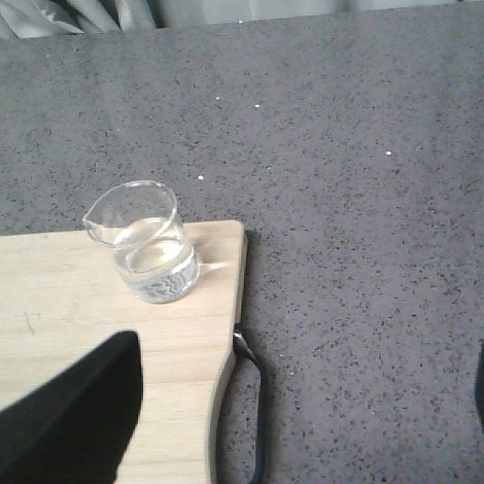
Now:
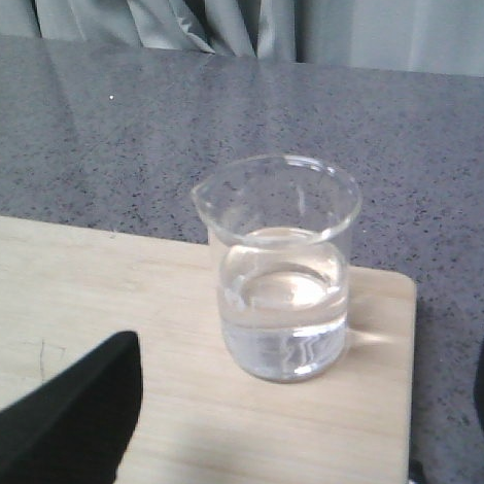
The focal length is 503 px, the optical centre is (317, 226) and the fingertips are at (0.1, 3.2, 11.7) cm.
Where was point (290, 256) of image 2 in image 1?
[152, 236]
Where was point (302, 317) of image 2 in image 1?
[168, 267]
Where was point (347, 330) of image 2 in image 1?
[200, 264]
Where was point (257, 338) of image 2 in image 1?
[146, 285]
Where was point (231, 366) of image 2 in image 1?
[137, 301]
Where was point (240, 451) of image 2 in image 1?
[148, 341]
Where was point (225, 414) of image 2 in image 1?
[137, 326]
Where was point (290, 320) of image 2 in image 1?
[162, 271]
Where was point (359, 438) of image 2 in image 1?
[208, 320]
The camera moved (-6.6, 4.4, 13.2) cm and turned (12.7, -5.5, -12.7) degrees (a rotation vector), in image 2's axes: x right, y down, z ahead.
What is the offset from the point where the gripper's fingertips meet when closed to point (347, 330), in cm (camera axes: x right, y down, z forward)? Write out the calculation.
Match in image 1: (200, 264)
Lens distortion: small
Without the rotation = (200, 264) rotated by (-12.7, 5.5, 12.7) degrees = (228, 355)
Disparity in x = 228 - 347 = -119 px
Pixels from centre = 228 - 317 = -89 px
Depth = (focal length × move right - pixels from centre × move ahead) / disparity = (503 × (-6.6) - (-89) × 13.2) / (-119) = (-3319.8 - (-1174.8)) / (-119) = -2145 / (-119) = 18.0 cm
Right of the camera = (x - centre x) × depth / focal length = (347 - 317) × 18.0 / 503 = 1.1 cm
Down from the camera = (y - centre y) × depth / focal length = (330 - 226) × 18.0 / 503 = 3.7 cm
Offset = (right, down, depth) - fingertips = (1.1, 3.7, 18.0) - (0.1, 3.2, 11.7) = (1.0, 0.5, 6.3) cm
Between the fingers? no
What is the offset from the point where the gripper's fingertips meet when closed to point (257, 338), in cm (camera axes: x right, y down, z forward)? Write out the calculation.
Match in image 1: (146, 285)
Lens distortion: small
Without the rotation = (146, 285) rotated by (-12.7, 5.5, 12.7) degrees = (171, 363)
Disparity in x = 171 - 257 = -86 px
Pixels from centre = 171 - 317 = -146 px
Depth = (focal length × move right - pixels from centre × move ahead) / disparity = (503 × (-6.6) - (-146) × 13.2) / (-86) = (-3319.8 - (-1927.2)) / (-86) = -1392.6 / (-86) = 16.2 cm
Right of the camera = (x - centre x) × depth / focal length = (257 - 317) × 16.2 / 503 = -1.9 cm
Down from the camera = (y - centre y) × depth / focal length = (338 - 226) × 16.2 / 503 = 3.6 cm
Offset = (right, down, depth) - fingertips = (-1.9, 3.6, 16.2) - (0.1, 3.2, 11.7) = (-2.0, 0.4, 4.5) cm
Between the fingers? no
